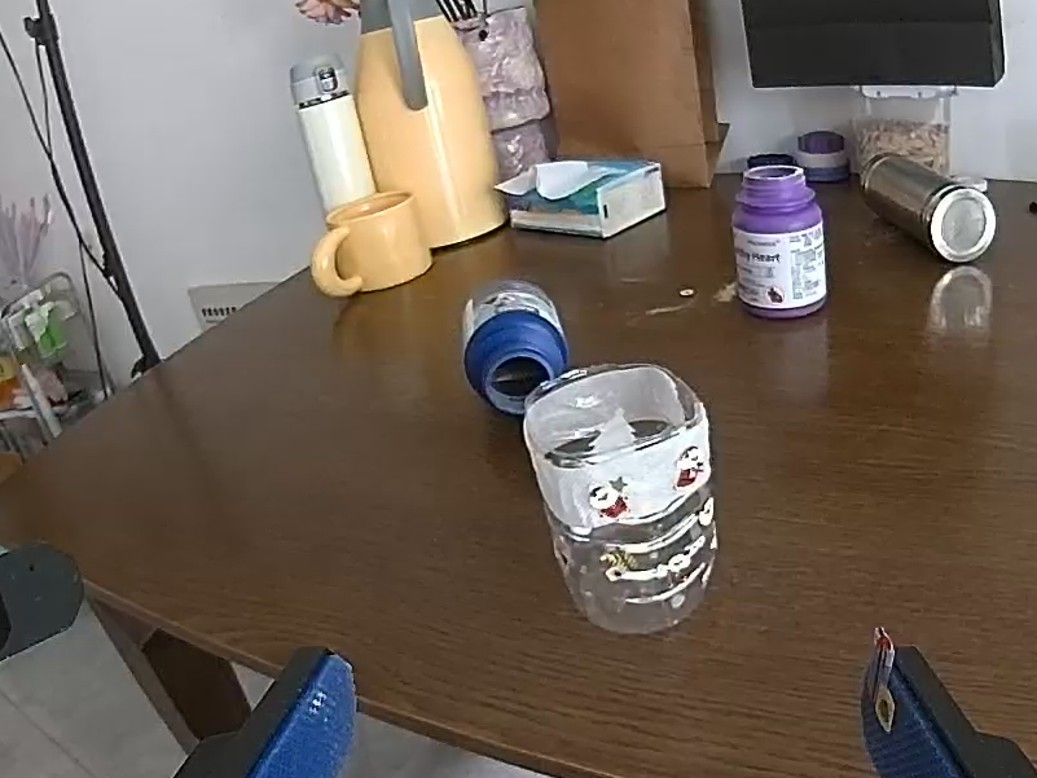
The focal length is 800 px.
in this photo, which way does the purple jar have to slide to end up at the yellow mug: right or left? left
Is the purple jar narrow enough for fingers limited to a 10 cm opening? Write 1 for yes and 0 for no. 1
